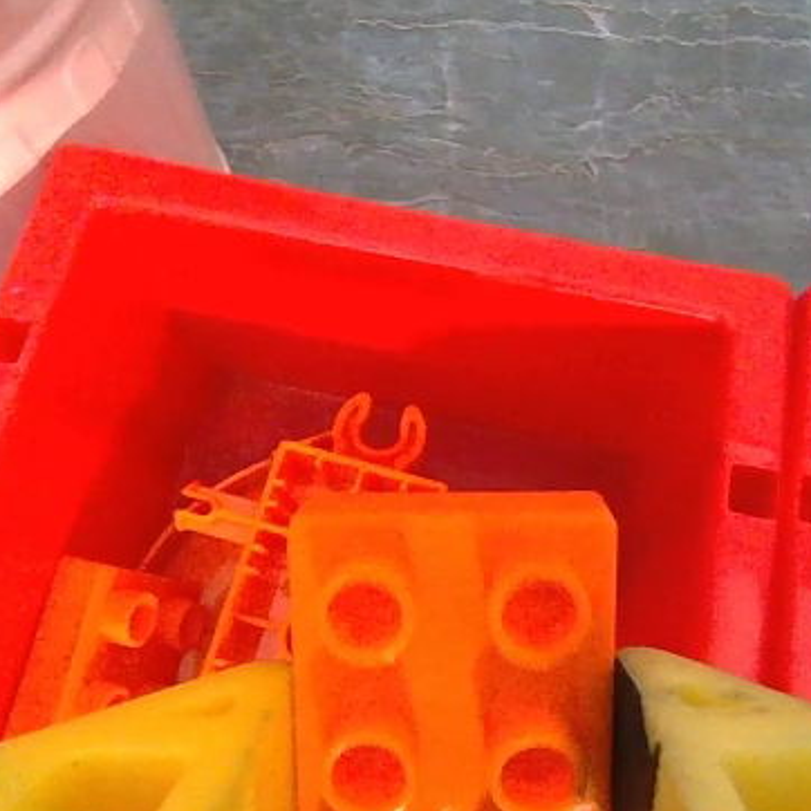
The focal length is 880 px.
The gripper-frame vertical offset from the gripper line to the orange brick at column 449, row 619 comes out to 0.015 m up.
Along the camera's viewing axis, the orange brick at column 449, row 619 is 0.084 m out.
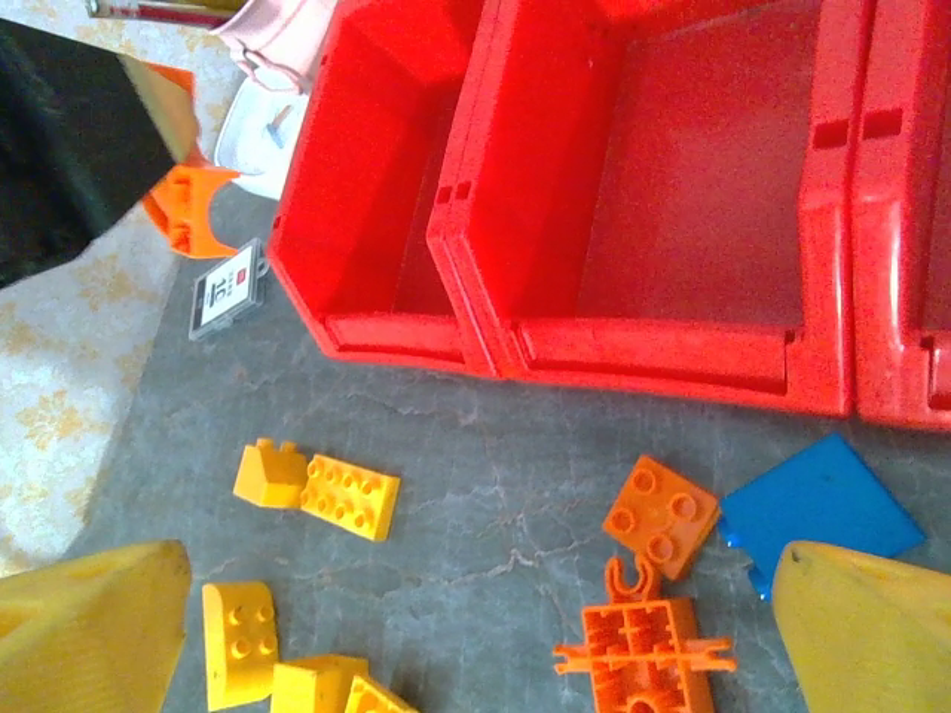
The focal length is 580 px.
Along the camera's viewing axis, the loose bricks at column 349, row 496 are 0.302 m out.
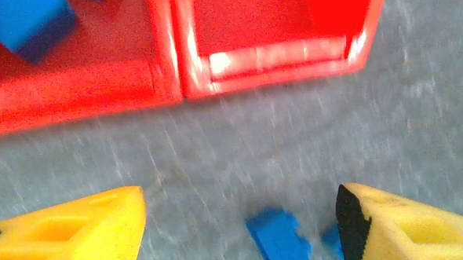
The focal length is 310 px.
Along the camera's viewing axis, the loose blue brick at column 278, row 241 is 0.169 m out.
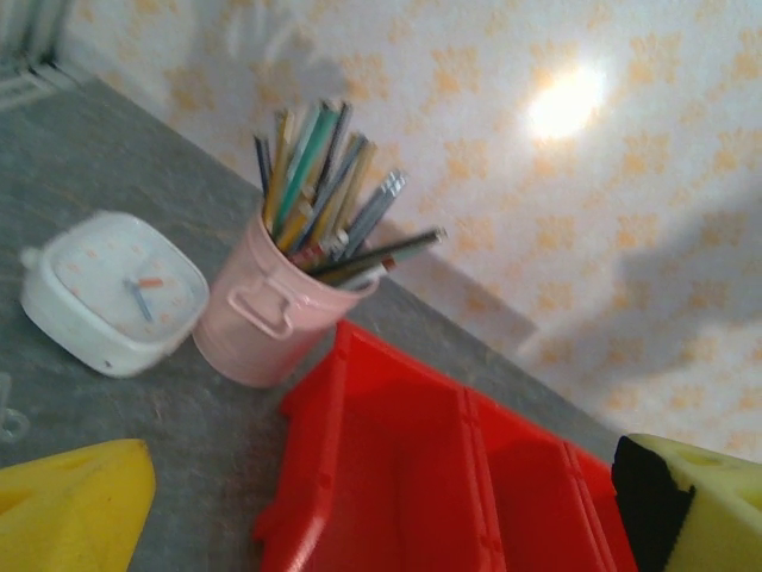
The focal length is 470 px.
Along the camera's viewing axis, the white clock at column 112, row 291 is 0.285 m out.
